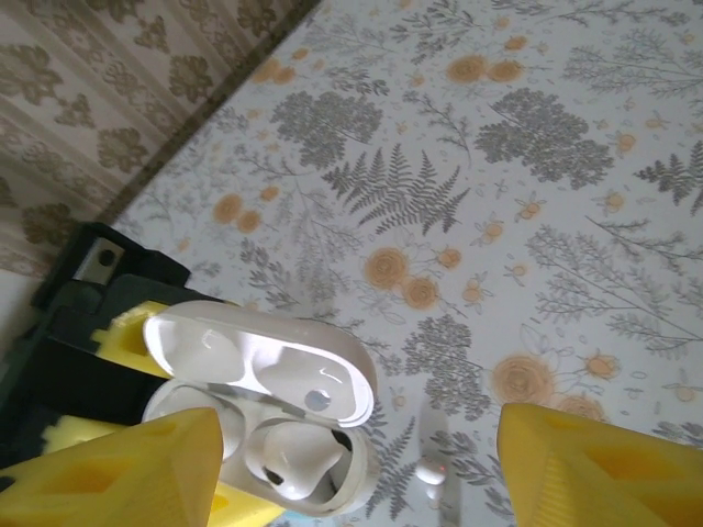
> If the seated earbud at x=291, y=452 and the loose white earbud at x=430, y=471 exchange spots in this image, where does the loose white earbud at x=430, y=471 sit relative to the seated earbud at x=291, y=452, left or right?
left
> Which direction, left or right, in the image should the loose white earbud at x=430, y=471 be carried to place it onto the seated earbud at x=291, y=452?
left
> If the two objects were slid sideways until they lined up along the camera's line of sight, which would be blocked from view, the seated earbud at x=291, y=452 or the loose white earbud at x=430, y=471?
the loose white earbud
